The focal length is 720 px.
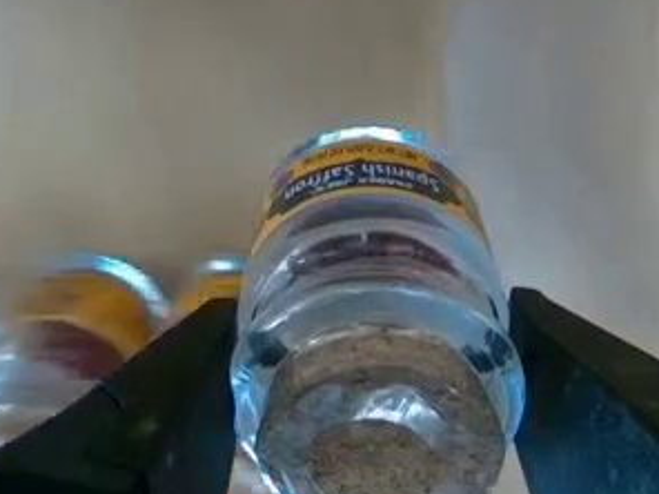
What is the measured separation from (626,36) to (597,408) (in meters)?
0.15

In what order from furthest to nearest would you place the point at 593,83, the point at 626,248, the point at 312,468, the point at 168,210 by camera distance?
the point at 626,248 > the point at 593,83 > the point at 168,210 > the point at 312,468

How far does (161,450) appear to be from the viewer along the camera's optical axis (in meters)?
0.06

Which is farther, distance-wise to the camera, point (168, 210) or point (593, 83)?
point (593, 83)

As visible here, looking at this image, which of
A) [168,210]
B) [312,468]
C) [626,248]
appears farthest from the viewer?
[626,248]

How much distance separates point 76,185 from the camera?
6.99 inches

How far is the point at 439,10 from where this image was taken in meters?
0.19

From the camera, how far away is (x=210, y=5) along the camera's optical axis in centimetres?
15.1

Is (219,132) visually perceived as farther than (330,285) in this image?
Yes

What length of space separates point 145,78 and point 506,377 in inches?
4.40

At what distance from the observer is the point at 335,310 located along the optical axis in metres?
0.08

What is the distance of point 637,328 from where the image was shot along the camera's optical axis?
256mm

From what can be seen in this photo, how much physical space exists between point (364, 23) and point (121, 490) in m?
0.13

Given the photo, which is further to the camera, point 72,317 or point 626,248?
point 626,248

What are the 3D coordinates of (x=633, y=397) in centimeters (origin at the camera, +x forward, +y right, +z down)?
(7.2, 3.0, 1.5)

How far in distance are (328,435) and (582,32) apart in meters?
0.16

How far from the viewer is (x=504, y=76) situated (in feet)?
0.67

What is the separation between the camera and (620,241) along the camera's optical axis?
0.23 meters

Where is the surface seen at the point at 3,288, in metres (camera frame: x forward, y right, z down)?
(0.195, -0.089, 0.011)

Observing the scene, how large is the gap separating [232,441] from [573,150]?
0.17 metres

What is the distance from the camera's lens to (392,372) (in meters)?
0.08

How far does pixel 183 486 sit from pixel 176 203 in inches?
4.79

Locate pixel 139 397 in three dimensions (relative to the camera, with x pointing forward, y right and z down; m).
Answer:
(0.072, -0.019, 0.015)
